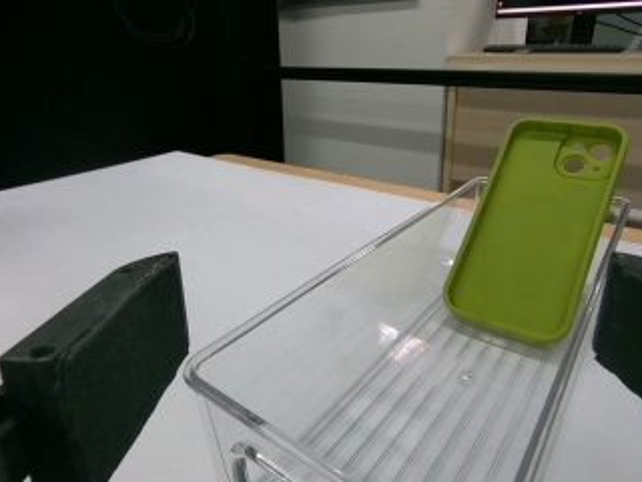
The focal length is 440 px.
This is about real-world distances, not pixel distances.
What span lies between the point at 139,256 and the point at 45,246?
0.329ft

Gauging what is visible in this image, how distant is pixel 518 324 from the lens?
0.808 ft

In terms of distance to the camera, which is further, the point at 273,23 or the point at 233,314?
the point at 273,23

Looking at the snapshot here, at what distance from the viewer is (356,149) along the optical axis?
174.8cm

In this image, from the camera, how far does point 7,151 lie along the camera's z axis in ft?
4.006

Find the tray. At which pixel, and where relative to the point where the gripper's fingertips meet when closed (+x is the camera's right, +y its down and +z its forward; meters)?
[348,400], offset (-0.003, 0.072, 0.103)

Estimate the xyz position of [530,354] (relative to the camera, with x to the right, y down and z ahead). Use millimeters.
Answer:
(117, 63, 234)

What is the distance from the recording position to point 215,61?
1629 mm

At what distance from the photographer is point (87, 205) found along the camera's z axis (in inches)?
20.14

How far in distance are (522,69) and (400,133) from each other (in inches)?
19.20

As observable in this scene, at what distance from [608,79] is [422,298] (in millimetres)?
911

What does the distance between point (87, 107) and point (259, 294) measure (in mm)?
1311

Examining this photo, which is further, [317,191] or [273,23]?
[273,23]

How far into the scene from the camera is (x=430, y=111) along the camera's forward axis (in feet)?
4.881

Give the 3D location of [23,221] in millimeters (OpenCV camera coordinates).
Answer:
(-309, -20, 472)

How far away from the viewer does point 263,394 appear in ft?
0.573

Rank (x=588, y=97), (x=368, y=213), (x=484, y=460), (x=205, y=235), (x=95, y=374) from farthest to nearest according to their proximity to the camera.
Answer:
(x=588, y=97) → (x=368, y=213) → (x=205, y=235) → (x=484, y=460) → (x=95, y=374)

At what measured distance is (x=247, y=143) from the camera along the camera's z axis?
1.672 meters
